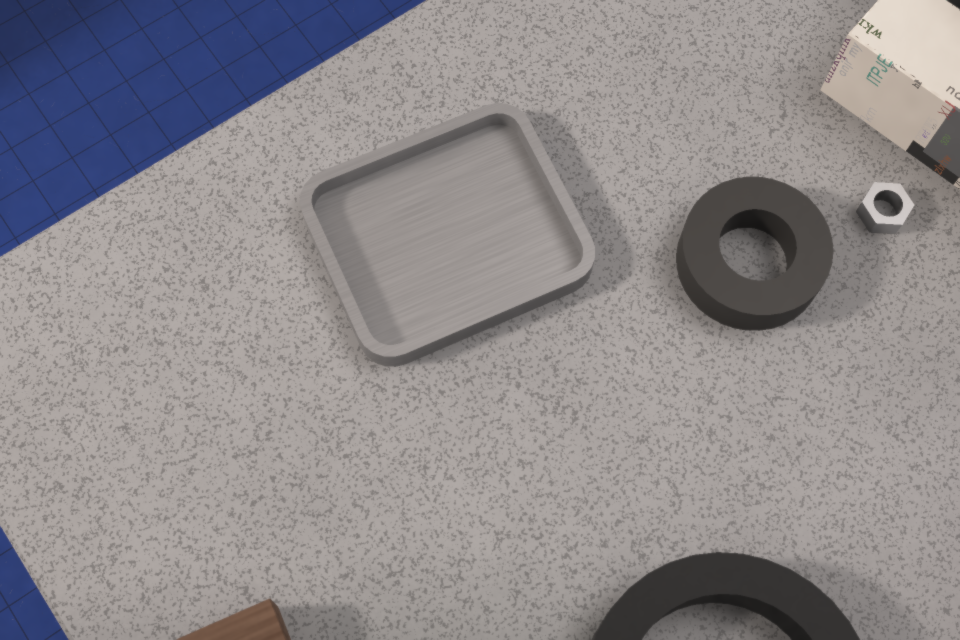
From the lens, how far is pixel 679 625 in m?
0.515

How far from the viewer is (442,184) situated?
57.5cm

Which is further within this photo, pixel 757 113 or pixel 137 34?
pixel 137 34

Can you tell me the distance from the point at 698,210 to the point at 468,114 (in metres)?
0.107

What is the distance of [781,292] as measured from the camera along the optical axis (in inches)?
21.35

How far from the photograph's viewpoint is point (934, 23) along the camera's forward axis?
0.553 metres

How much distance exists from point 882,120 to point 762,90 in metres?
0.054

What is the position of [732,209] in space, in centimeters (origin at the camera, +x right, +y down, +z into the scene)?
(10.5, -4.6, 55.5)

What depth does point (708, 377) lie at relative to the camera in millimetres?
550

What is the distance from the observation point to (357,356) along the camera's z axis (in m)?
0.551

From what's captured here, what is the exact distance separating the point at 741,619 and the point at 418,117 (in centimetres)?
25.3

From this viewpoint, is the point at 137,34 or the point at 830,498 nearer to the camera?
the point at 830,498

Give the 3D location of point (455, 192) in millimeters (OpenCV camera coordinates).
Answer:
(-11, -55, 574)

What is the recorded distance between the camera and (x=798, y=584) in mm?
497

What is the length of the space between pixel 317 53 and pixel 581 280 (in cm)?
105.7

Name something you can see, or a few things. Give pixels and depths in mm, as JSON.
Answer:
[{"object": "tray", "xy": [446, 233], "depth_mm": 567}, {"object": "nut", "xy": [891, 197], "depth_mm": 573}]

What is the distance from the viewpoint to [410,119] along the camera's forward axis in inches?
23.20

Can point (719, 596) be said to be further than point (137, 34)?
No
